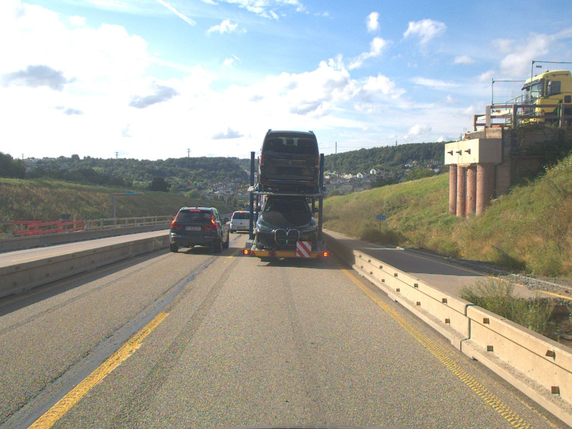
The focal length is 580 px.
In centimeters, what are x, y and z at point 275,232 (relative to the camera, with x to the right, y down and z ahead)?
(-29, 48, 1637)

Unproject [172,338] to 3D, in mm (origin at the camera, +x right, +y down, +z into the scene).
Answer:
(-1363, 1410, 6935)

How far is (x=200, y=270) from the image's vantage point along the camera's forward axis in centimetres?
1487

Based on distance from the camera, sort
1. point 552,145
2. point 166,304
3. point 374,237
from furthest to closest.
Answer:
point 374,237, point 552,145, point 166,304

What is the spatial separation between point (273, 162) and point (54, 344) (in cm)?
1097

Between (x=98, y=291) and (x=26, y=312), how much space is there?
7.50ft

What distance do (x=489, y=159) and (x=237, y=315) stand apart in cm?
2480

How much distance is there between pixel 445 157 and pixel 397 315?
94.7 feet

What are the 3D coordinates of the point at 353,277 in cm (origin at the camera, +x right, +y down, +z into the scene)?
(160, 142, 1368)

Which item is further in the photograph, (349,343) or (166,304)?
(166,304)

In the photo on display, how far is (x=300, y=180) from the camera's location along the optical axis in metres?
16.9

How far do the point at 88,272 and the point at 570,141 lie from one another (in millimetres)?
25753

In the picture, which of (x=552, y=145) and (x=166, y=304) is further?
(x=552, y=145)

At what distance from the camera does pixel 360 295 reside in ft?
35.2

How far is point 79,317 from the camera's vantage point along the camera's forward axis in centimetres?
814

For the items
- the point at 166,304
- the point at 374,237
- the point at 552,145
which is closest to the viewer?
the point at 166,304

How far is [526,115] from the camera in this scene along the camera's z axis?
98.9 feet

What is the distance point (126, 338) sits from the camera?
6.94 meters

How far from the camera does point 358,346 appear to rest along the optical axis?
663 cm

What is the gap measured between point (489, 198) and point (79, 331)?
86.9 feet

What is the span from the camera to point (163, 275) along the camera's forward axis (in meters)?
13.4

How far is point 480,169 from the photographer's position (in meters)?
30.6

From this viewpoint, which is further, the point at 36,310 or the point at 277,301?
the point at 277,301
